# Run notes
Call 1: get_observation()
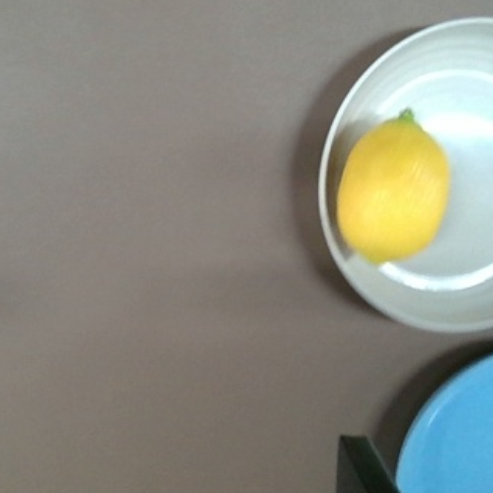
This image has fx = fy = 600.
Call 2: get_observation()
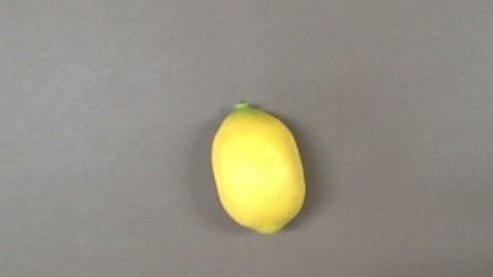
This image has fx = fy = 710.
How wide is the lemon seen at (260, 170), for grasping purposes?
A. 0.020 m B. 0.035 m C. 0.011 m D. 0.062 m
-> D
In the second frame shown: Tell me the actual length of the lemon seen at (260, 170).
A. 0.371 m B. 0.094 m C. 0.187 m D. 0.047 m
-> B
